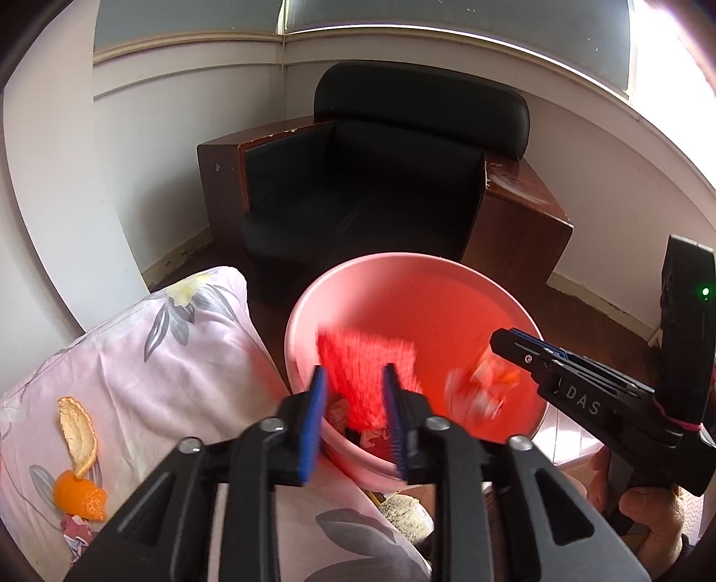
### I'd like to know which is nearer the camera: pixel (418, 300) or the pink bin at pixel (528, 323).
The pink bin at pixel (528, 323)

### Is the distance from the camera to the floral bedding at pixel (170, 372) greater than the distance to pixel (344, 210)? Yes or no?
No

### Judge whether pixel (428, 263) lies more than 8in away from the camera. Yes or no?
Yes

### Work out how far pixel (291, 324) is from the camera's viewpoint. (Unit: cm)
20.1cm

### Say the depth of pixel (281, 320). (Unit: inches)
32.4in

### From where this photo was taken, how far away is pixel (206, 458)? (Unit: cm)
6.5cm

